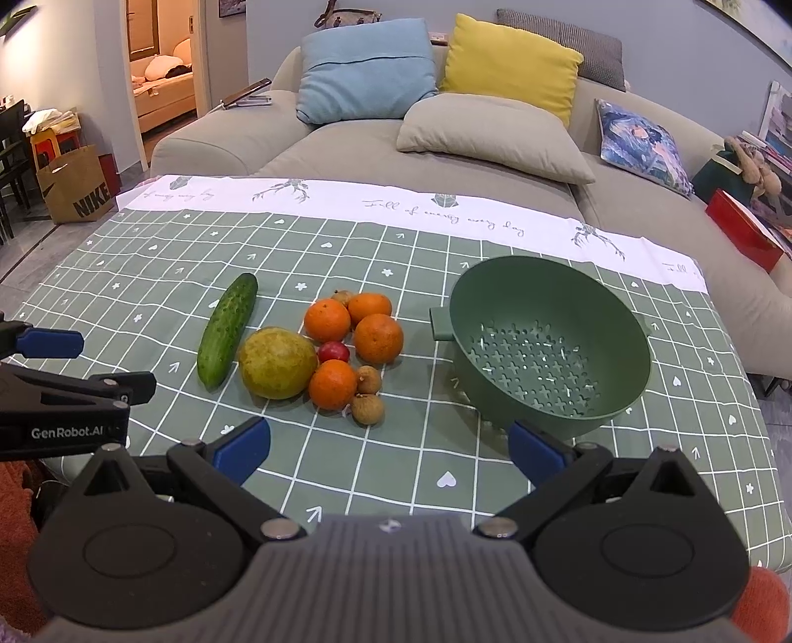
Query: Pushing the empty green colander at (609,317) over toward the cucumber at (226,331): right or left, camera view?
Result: Left.
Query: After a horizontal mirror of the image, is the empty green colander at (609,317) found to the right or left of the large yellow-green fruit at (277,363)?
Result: Left.
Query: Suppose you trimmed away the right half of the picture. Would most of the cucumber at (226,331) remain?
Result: Yes.
